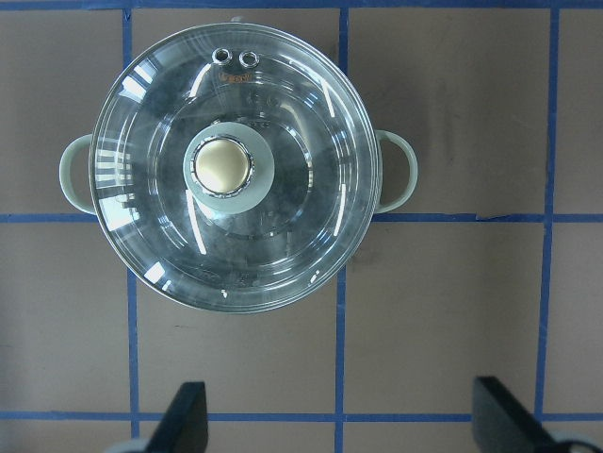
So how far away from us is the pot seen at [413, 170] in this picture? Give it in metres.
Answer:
About 0.366 m from the camera.
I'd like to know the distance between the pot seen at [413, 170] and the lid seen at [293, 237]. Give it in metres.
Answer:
Roughly 0.135 m.
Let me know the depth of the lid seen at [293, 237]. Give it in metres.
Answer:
0.432 m from the camera.
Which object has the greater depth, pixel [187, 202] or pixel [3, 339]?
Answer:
It would be pixel [3, 339].
